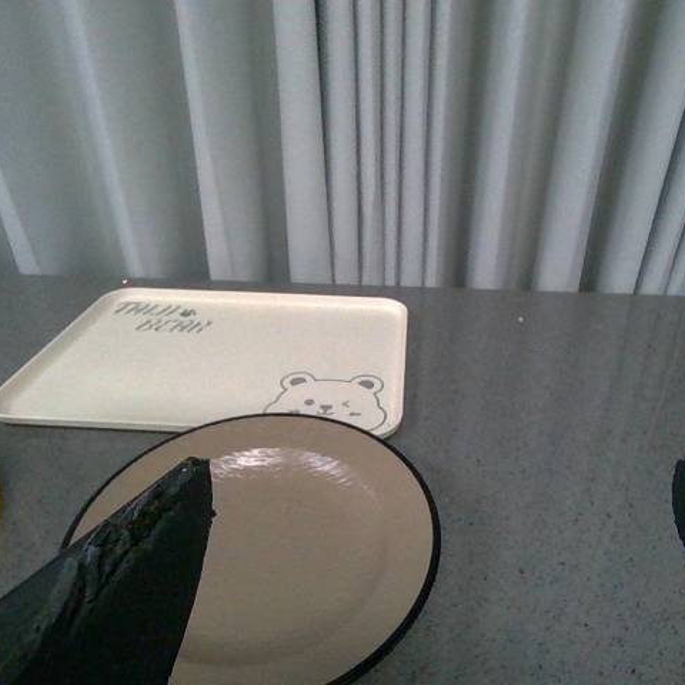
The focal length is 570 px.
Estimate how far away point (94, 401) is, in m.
0.519
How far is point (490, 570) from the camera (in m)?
0.366
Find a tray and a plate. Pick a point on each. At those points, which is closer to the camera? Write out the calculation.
Tray: at (153, 357), depth ≈ 58.9 cm
Plate: at (324, 548), depth ≈ 36.6 cm
Depths: 36.6 < 58.9
Closer: plate
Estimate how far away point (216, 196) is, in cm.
69.4
